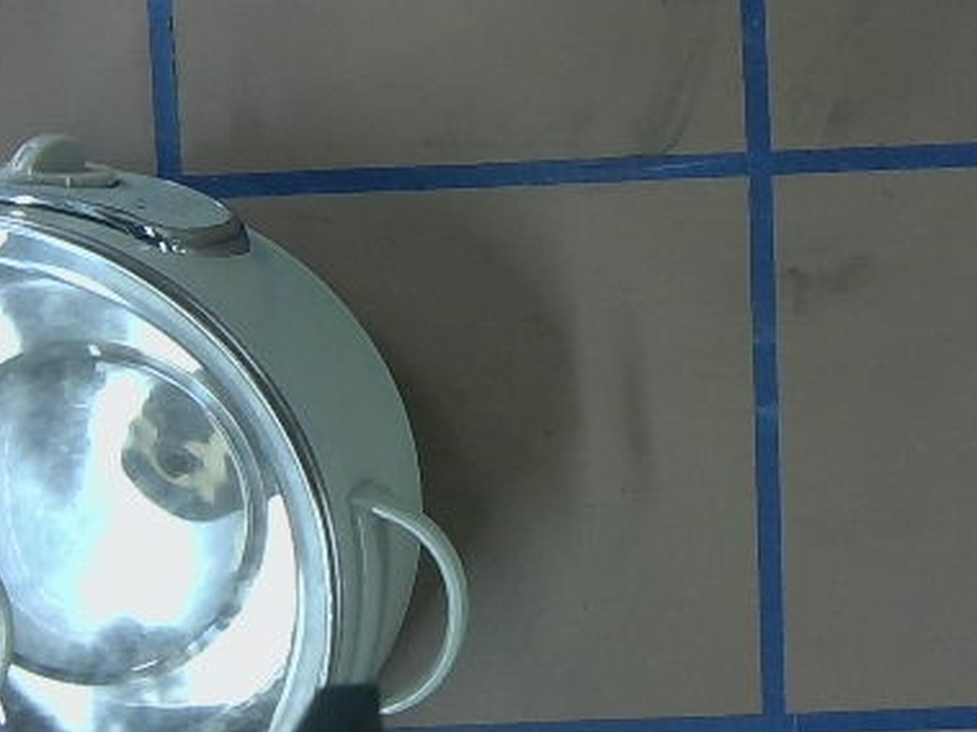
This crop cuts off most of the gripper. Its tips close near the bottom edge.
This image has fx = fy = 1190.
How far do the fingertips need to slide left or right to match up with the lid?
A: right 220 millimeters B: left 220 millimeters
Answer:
B
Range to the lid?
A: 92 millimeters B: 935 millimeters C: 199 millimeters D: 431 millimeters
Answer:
D
